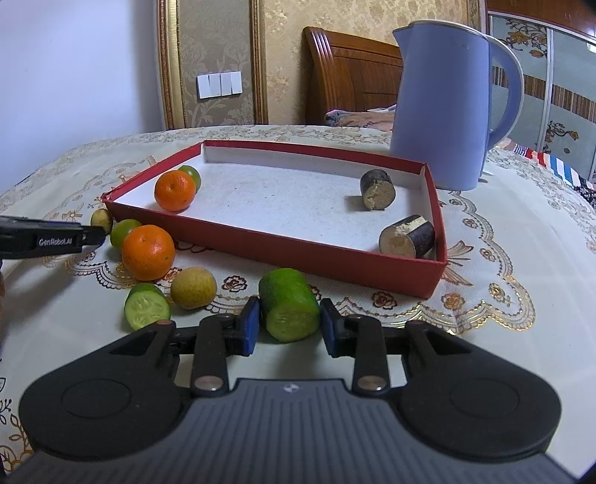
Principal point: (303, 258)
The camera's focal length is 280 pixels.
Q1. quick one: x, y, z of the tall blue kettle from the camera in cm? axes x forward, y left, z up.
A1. [29.8, -19.4, 14.8]

